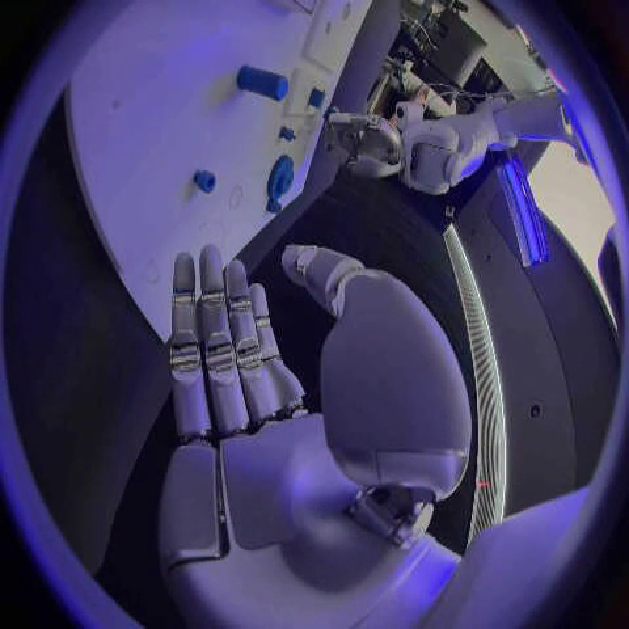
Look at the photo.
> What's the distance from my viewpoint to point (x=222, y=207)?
16.6 centimeters.
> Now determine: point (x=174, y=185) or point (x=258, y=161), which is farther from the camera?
Point (x=258, y=161).
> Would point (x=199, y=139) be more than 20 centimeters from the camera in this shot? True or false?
False.
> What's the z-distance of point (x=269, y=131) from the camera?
16.3 centimeters.
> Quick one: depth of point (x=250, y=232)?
26.8 centimeters.
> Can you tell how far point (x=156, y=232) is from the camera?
9.8 centimeters.
